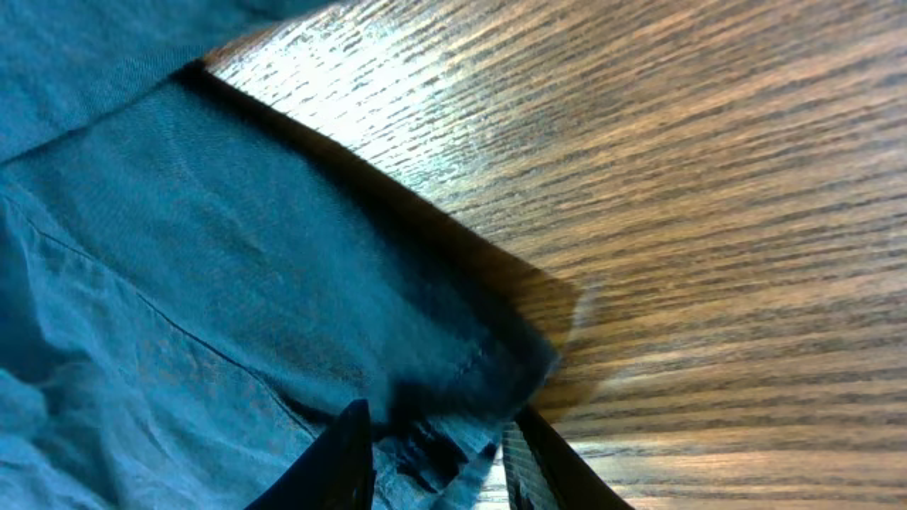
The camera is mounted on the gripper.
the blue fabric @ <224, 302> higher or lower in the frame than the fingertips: Higher
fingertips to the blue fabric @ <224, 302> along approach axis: 0.7 inches
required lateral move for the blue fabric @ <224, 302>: Left
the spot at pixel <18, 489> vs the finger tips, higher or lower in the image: Lower
